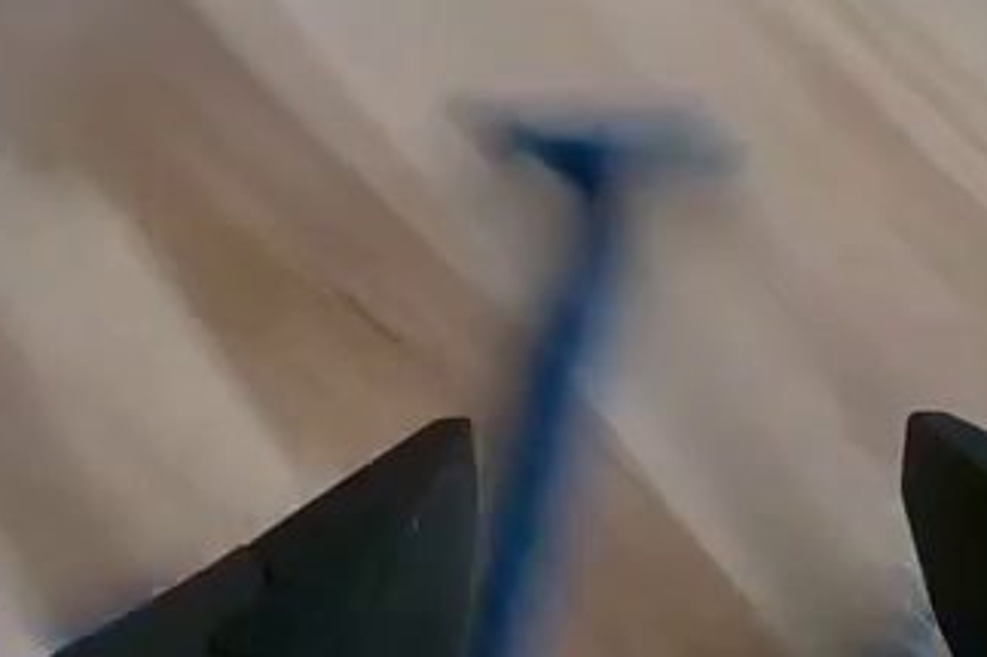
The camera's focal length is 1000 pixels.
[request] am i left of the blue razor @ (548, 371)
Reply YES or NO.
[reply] NO
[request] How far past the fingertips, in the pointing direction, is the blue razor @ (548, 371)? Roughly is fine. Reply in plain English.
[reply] For the fingertips to be even with the blue razor @ (548, 371), the arm must advance 48 mm.
